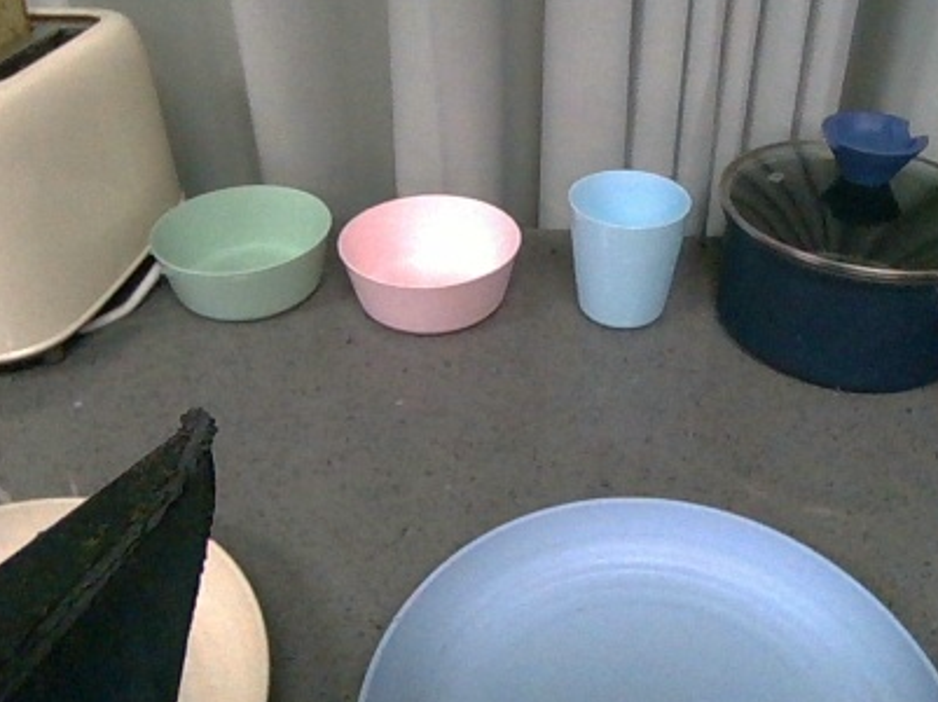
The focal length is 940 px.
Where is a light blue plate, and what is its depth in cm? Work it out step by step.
Pixel: (665, 670)
Endpoints: (377, 648), (922, 648)
Span in the image = 922 - 377 = 545 px
Physical span ~ 21.4 cm
Distance from the camera = focal length * physical span / span in the image = 940 * 21.4 / 545 = 36.9 cm
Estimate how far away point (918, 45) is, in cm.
63.0
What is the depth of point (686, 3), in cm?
59.8
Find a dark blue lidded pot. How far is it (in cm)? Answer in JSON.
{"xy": [866, 263], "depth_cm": 50.4}
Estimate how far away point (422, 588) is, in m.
0.384
